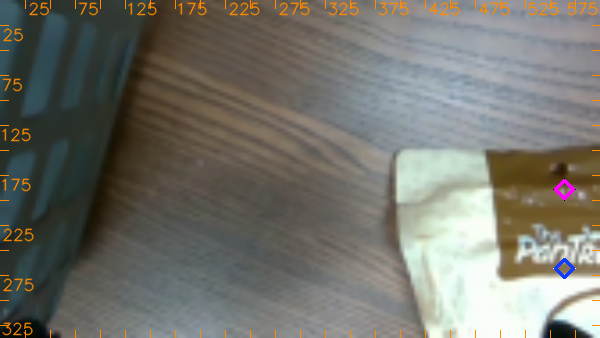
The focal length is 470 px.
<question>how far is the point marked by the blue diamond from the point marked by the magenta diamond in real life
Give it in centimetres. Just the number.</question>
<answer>3.8</answer>
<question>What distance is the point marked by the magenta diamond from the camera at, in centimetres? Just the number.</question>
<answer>23.1</answer>
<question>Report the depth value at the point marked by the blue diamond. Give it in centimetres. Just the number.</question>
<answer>22.6</answer>
